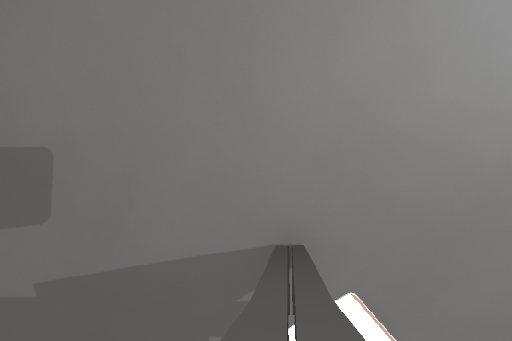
The gap between the jaw tips and point <108, 322> is about 10.0 centimetres.
The gap between the jaw tips and point <97, 264> is about 9.0 centimetres.
